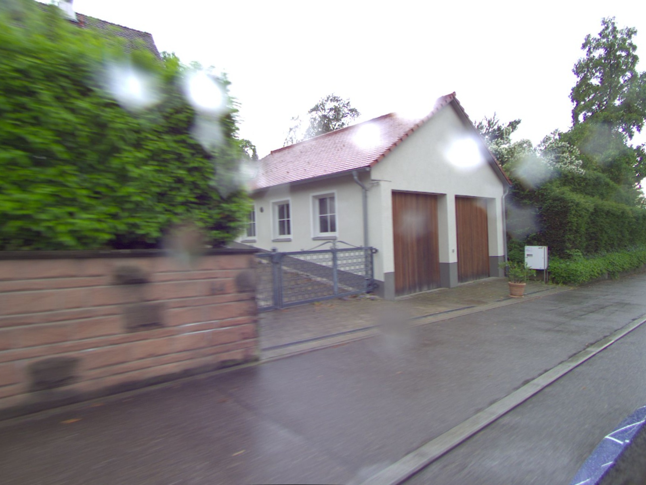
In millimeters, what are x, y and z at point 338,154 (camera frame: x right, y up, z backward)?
(428, 2476, -11761)

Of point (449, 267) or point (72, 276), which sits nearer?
point (72, 276)

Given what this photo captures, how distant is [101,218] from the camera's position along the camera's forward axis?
12.3ft

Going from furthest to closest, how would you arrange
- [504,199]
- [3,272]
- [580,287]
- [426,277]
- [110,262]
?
[504,199] > [580,287] > [426,277] > [110,262] > [3,272]

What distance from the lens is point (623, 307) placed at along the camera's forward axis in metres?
9.30

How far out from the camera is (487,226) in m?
14.8

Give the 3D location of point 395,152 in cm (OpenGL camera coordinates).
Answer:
(187, 225, -1053)

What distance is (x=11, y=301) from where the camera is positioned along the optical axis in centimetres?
316

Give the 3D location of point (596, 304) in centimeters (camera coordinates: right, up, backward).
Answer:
(633, -139, -976)

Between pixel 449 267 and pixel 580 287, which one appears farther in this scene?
pixel 580 287

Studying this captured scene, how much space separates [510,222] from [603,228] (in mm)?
4141

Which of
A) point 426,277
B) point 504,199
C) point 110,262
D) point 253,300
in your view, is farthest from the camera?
point 504,199

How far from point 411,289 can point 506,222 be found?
750cm

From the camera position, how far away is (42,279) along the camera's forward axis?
3.33 meters

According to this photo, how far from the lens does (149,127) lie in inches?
165

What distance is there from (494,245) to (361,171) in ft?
24.3

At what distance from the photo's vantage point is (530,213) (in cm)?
1558

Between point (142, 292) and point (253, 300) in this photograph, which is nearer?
point (142, 292)

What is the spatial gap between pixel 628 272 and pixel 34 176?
73.4 feet

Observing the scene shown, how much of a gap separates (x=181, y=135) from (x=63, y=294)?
2.00 metres

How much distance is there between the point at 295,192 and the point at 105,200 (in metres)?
8.26

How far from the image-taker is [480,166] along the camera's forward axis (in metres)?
13.8

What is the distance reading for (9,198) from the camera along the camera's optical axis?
10.5ft
